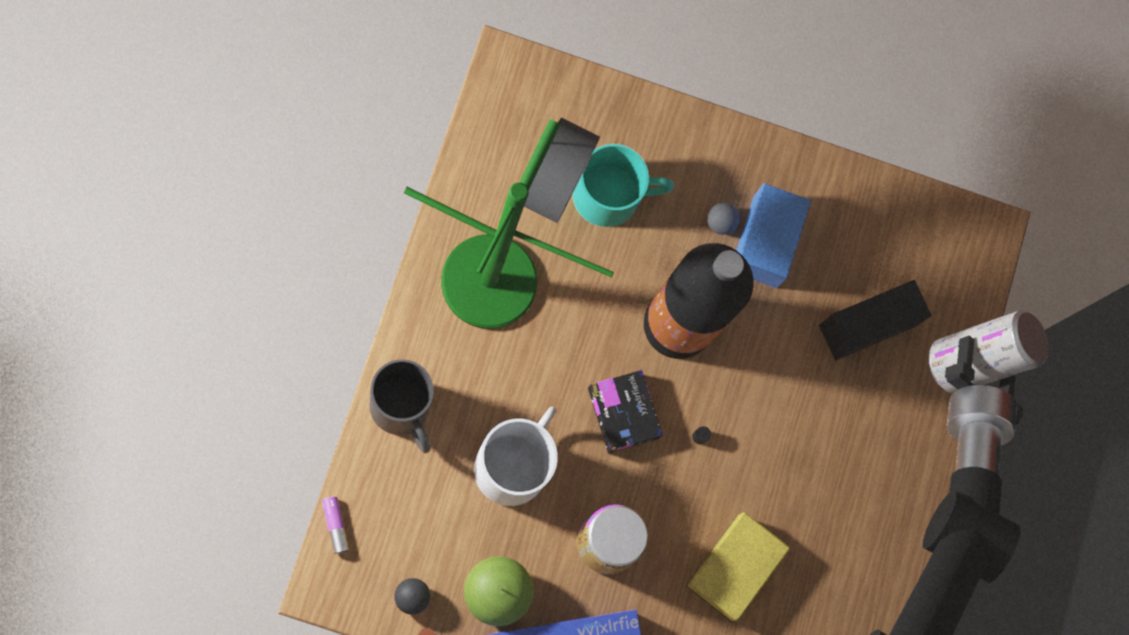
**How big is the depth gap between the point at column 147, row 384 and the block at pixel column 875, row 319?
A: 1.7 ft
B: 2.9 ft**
B

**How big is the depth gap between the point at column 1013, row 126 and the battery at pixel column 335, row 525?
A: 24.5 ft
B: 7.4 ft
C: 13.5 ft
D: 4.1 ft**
D

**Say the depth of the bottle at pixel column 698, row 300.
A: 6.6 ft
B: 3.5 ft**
A

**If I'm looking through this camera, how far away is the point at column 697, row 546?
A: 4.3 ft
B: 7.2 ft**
B

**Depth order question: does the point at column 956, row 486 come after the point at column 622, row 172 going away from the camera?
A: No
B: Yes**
A

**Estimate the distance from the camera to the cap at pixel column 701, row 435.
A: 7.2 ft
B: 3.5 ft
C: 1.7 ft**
A

